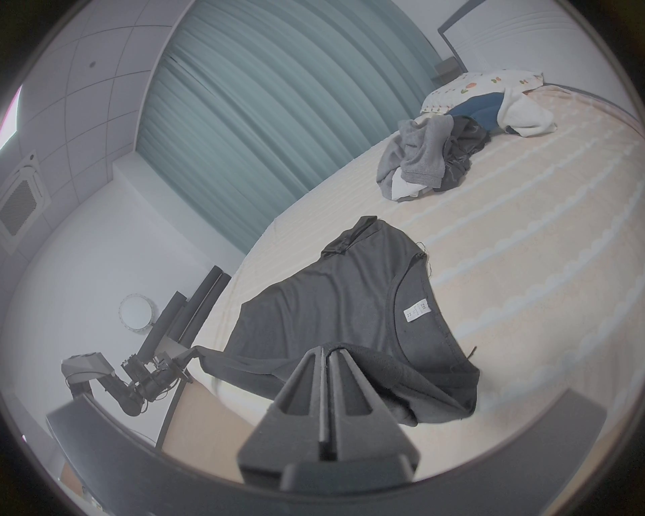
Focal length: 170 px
| point 264,402 camera distance | 10.0 inches |
| point 187,276 range from camera | 81.0 inches |
| point 222,269 range from camera | 95.0 inches |
| point 451,214 camera range | 10.0 inches |
